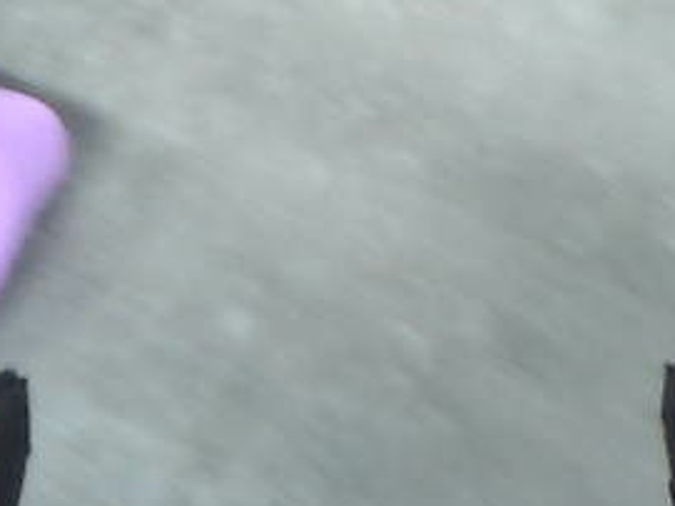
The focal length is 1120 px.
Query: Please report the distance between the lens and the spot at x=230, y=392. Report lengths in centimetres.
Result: Roughly 32.2 centimetres from the viewpoint.
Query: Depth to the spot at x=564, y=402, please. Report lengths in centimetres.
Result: The depth is 31.8 centimetres.
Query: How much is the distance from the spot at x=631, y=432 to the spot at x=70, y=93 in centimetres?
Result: About 19.8 centimetres.
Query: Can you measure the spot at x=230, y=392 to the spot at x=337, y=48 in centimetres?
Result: The distance is about 11.6 centimetres.
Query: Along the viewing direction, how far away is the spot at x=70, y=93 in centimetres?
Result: I'd say 35.8 centimetres.
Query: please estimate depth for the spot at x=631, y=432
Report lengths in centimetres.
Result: The camera is 31.5 centimetres from the spot at x=631, y=432.
